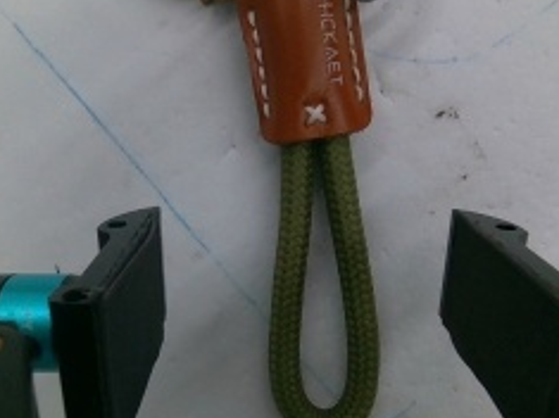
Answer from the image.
1. Depth estimate for point (120,314), please.
approx. 7 cm
2. How long would a straight line from point (15,160) to point (205,155) be?
approx. 4 cm
3. which is deeper point (10,283) or point (255,302)
point (255,302)
4. What's the camera's distance to point (210,412)?
approx. 11 cm
5. What depth would a depth sensor at the camera report for point (205,155)?
approx. 11 cm
